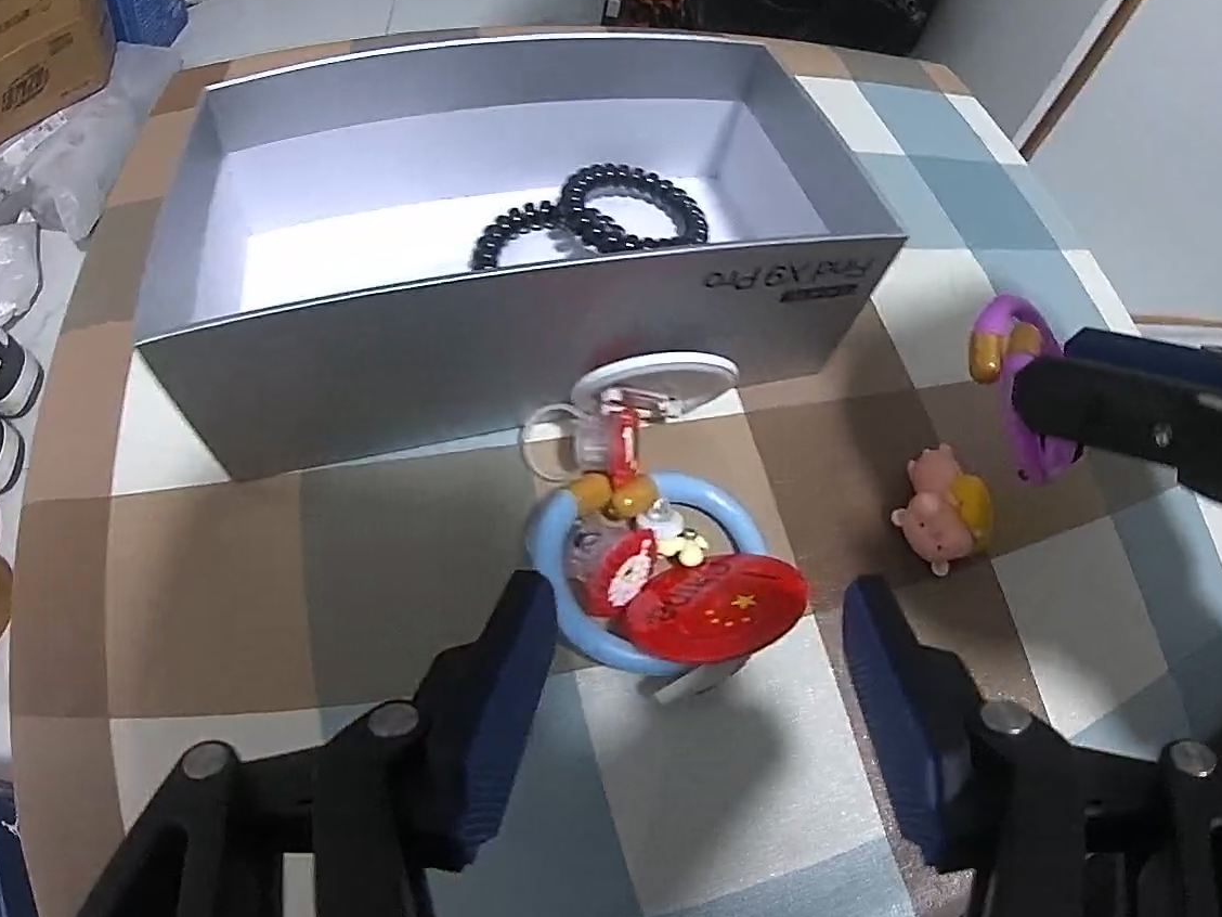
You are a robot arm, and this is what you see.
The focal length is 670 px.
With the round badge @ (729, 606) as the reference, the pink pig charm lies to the right in the picture.
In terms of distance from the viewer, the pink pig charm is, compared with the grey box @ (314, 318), farther.
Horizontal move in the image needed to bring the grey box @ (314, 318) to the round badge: right.
